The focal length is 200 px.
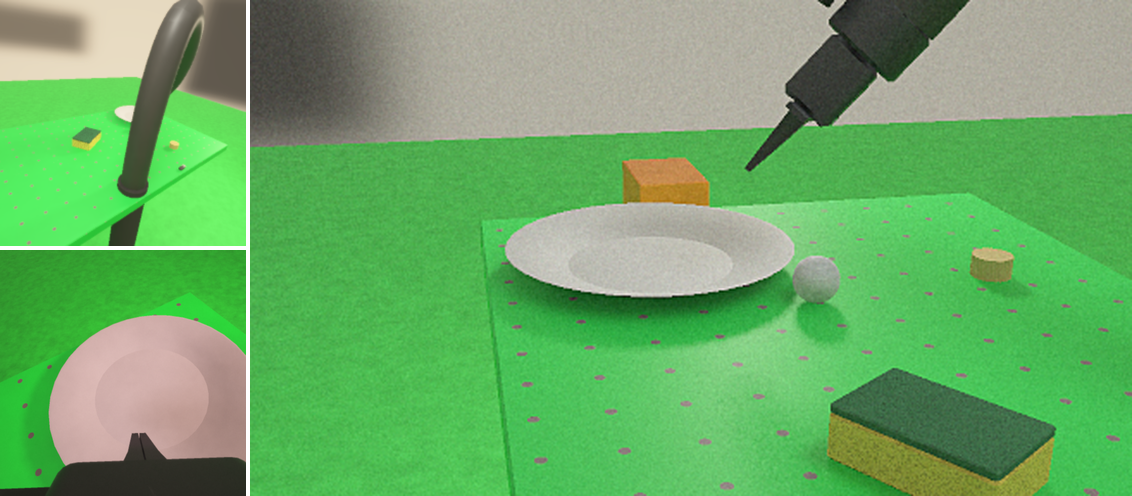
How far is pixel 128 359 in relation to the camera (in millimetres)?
307

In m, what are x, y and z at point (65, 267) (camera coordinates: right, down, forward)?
(-0.661, -1.208, 2.328)

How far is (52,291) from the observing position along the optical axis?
2081 millimetres

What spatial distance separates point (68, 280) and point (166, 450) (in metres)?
2.278

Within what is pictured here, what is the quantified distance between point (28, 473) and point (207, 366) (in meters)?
0.263

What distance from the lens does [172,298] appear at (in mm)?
1673

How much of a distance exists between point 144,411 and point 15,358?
1.619m

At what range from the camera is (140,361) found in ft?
0.989

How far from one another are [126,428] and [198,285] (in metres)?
1.802

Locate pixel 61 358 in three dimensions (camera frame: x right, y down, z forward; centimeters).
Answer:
(-10.2, -2.4, 34.1)

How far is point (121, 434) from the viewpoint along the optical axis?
0.244m

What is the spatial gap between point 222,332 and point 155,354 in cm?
11.2

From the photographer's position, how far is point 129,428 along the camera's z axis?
9.69 inches

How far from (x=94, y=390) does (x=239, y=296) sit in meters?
1.696

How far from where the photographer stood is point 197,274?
1.796 m

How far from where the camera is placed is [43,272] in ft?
7.684

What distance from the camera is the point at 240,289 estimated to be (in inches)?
62.17

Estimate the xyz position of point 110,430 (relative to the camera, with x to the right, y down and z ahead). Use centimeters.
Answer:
(-1.5, 7.1, 25.0)
